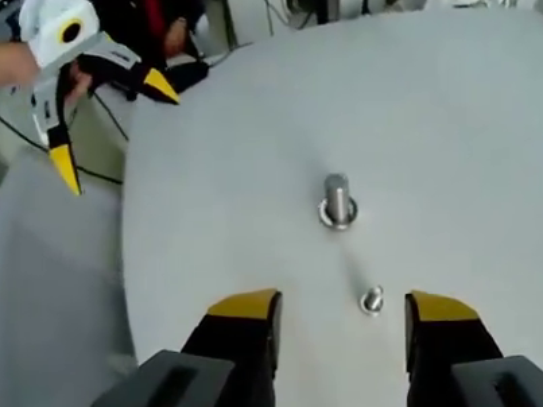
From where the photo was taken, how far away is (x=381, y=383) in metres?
0.19

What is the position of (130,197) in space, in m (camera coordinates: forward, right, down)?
(0.358, -0.194, -0.003)

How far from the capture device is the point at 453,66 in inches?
14.43

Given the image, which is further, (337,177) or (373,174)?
(373,174)

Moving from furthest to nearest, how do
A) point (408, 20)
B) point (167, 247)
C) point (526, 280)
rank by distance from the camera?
point (408, 20) > point (167, 247) > point (526, 280)

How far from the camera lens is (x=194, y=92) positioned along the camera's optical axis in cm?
44.5

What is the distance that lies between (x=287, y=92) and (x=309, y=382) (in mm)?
365

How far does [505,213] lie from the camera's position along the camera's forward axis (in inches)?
9.19

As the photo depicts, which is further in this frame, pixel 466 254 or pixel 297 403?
pixel 466 254

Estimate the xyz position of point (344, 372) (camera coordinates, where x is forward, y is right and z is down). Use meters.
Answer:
(0.207, 0.053, 0.145)

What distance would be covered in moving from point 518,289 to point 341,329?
179mm

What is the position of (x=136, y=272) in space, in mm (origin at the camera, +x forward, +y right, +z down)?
(298, -157, 81)

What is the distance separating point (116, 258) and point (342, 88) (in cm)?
38.7

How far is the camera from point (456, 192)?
0.26 metres

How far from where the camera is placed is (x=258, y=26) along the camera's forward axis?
5.643 feet

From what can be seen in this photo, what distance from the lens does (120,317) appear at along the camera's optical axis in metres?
0.28

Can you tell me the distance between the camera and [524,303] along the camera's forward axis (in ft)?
0.60

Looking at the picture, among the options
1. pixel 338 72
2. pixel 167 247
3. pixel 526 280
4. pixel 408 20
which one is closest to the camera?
pixel 526 280

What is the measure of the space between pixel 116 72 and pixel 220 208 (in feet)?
0.63

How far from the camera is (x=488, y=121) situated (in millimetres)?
297

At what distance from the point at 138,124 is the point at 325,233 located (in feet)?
1.18

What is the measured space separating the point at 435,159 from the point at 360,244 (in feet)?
0.46

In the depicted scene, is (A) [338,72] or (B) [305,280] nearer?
(B) [305,280]
